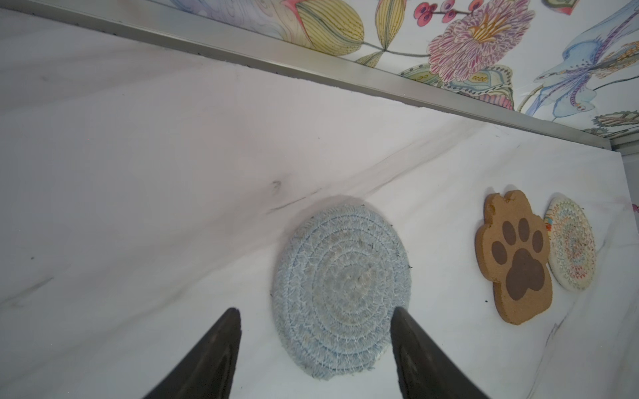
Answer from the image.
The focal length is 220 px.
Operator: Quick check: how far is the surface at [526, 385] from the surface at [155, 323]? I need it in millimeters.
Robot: Close to 324 mm.
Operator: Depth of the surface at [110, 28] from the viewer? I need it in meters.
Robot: Close to 0.135 m.
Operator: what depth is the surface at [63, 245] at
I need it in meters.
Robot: It's roughly 0.108 m from the lens.
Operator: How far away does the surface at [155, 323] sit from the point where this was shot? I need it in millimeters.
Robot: About 117 mm.
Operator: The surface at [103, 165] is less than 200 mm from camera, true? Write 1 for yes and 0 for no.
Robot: 1
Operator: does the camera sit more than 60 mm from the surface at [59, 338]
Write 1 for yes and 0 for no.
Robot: 1
